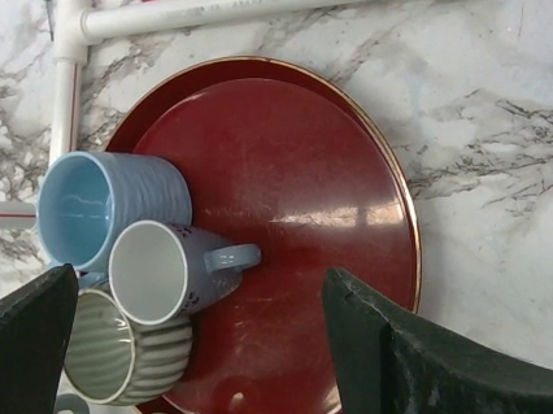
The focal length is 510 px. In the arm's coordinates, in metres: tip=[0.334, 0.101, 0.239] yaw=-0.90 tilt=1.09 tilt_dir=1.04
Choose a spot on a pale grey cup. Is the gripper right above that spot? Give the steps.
Pale grey cup: pixel (110, 344)
Going straight down, the gripper lands at: (405, 267)
Gap right in the picture ≈ -0.242 m
Gap up in the picture ≈ -0.063 m
Picture right, in the arm's axes = (cos(yaw), sin(yaw)) = (cos(-0.90), sin(-0.90)) = (0.622, -0.783)
Picture up, in the arm's axes = (-sin(yaw), cos(yaw)) = (0.783, 0.622)
Move = gap right × picture right + gap up × picture up = -0.242 × (0.622, -0.783) + (-0.063) × (0.783, 0.622) = (-0.200, 0.150) m
New position = tip + move = (0.334, 0.101) + (-0.200, 0.150) = (0.134, 0.251) m
Distance to move = √((-0.200)² + 0.150²) = 0.250 m
Lined up (within 0.02 m)? 0.250 ≥ 0.02, so no
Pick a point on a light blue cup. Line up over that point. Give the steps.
Light blue cup: pixel (96, 194)
Going straight down, the gripper lands at: (405, 267)
Gap right in the picture ≈ -0.252 m
Gap up in the picture ≈ 0.067 m
Picture right, in the arm's axes = (cos(yaw), sin(yaw)) = (cos(-0.90), sin(-0.90)) = (0.622, -0.783)
Picture up, in the arm's axes = (-sin(yaw), cos(yaw)) = (0.783, 0.622)
Move = gap right × picture right + gap up × picture up = -0.252 × (0.622, -0.783) + 0.067 × (0.783, 0.622) = (-0.104, 0.239) m
New position = tip + move = (0.334, 0.101) + (-0.104, 0.239) = (0.230, 0.340) m
Distance to move = √((-0.104)² + 0.239²) = 0.261 m
Lined up to begin with (within 0.02 m)? 0.261 ≥ 0.02, so no
